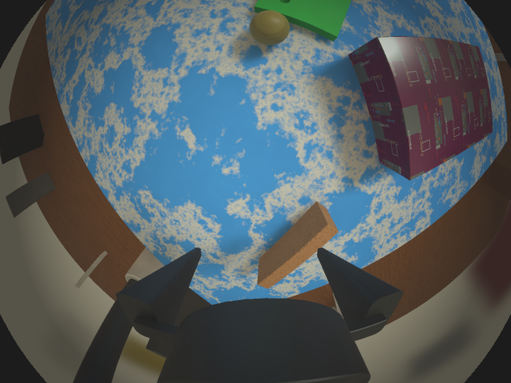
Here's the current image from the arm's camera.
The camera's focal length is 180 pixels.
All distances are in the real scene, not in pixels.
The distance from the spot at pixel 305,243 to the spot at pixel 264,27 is 22.4 cm.
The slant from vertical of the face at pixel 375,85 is 0°.
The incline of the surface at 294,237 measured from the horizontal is 90°.
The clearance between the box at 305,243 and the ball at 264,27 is 18.8 cm.
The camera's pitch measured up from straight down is 25°.
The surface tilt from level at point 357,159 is 0°.
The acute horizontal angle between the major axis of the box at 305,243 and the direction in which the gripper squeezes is 56°.
